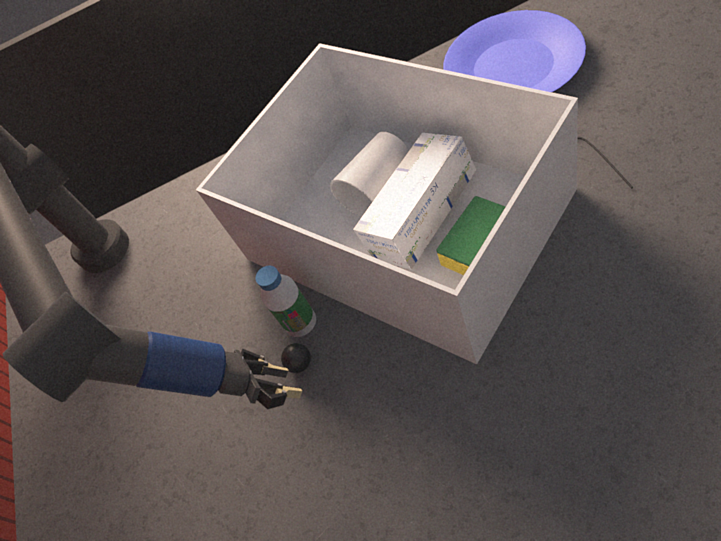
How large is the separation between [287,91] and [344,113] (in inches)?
6.01

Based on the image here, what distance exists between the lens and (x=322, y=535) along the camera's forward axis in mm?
737

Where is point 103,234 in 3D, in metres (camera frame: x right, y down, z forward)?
(-0.421, -0.058, 1.048)

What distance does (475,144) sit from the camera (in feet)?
3.084

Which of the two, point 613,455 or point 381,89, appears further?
point 381,89

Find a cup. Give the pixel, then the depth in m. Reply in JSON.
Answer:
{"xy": [368, 172], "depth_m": 0.917}

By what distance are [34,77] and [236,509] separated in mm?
984

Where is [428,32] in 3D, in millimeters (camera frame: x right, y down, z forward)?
(165, -580, 1556)

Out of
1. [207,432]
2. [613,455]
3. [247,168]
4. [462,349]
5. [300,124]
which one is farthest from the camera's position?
[300,124]

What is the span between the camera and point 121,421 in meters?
0.896

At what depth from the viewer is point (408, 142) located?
1.034 m

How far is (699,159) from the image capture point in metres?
0.873

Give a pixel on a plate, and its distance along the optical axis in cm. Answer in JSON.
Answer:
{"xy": [519, 50], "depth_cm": 107.9}

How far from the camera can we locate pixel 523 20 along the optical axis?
3.603 ft

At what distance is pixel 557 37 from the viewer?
1.061 m

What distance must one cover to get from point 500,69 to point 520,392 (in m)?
0.569

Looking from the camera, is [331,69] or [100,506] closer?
[100,506]

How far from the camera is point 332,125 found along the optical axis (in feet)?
3.435

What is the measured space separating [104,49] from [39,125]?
0.739ft
